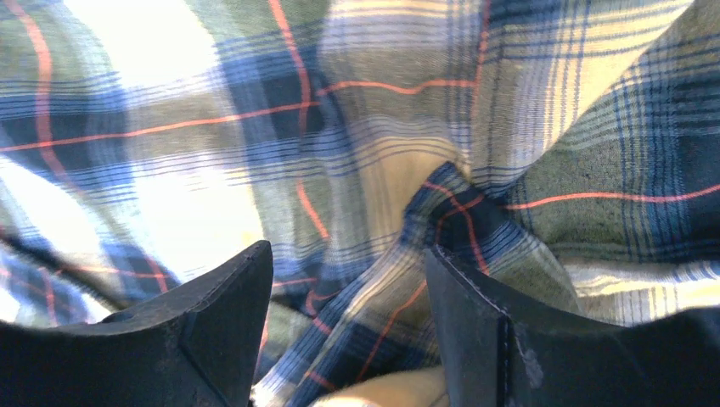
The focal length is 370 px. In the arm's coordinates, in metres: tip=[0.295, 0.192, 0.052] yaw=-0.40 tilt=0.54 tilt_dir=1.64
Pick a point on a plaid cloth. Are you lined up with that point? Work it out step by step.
Plaid cloth: pixel (358, 131)
Spot straight below the gripper: (370, 214)
Offset right in the image ≈ -0.002 m
Offset up in the image ≈ 0.044 m
Image right, in the arm's axes = (cos(yaw), sin(yaw)) = (cos(-0.40), sin(-0.40)) = (0.921, -0.389)
Image up, in the arm's axes = (-sin(yaw), cos(yaw)) = (0.389, 0.921)
Move = offset right × image right + offset up × image up = -0.002 × (0.921, -0.389) + 0.044 × (0.389, 0.921) = (0.015, 0.041) m
Target = tip + move = (0.295, 0.192) + (0.015, 0.041) = (0.310, 0.233) m
Length of the move = √(0.015² + 0.041²) = 0.044 m
Lined up (within 0.02 m)? 0.044 ≥ 0.02, so no
